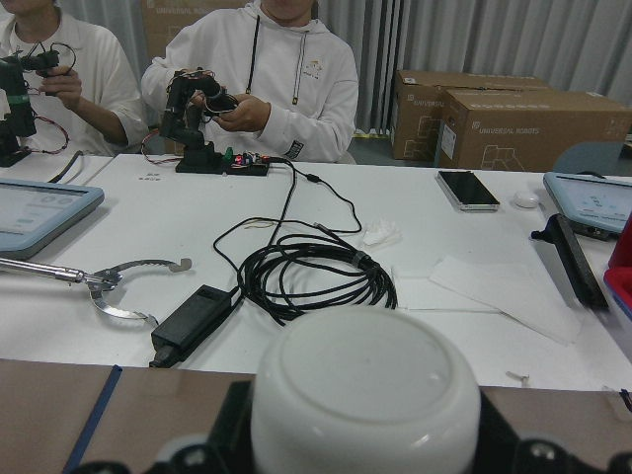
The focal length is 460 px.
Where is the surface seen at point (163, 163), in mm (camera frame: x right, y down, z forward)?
(-347, -165, 1030)

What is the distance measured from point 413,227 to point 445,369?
0.72 meters

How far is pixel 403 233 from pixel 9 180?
74.0 cm

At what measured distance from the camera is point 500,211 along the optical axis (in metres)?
0.88

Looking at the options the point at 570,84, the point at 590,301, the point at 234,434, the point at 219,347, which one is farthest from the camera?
the point at 570,84

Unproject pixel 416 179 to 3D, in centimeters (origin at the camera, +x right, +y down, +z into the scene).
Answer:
(21.3, -12.6, 99.9)

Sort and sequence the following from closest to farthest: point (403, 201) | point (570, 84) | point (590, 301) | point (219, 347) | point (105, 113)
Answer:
1. point (219, 347)
2. point (590, 301)
3. point (403, 201)
4. point (105, 113)
5. point (570, 84)

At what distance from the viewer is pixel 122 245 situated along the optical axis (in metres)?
0.75

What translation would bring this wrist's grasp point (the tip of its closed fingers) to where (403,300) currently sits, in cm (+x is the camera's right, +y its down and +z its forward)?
(11.0, 3.3, 49.4)

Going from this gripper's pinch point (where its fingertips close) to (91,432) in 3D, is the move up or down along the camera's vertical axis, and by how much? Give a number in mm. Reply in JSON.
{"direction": "down", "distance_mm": 106}

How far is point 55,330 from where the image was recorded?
1.917ft

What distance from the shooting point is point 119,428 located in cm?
38.6

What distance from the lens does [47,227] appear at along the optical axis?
2.377 ft

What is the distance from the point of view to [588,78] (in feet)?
10.06

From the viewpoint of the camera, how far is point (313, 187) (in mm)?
953

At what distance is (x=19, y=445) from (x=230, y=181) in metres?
0.66

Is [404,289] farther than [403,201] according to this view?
No

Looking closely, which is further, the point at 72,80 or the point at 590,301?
the point at 72,80

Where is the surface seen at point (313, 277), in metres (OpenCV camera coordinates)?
(-0.007, 0.062, 0.689)

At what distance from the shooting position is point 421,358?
0.384 feet

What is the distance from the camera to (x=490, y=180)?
1.00 meters

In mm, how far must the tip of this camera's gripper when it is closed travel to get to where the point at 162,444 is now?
280

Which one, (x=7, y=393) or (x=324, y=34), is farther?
(x=324, y=34)

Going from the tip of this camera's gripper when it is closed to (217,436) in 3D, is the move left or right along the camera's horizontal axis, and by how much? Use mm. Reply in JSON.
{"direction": "left", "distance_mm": 38}

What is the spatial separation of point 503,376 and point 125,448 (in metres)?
0.41

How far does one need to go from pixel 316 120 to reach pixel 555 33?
2.48 metres

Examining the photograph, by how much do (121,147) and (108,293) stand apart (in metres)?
0.88
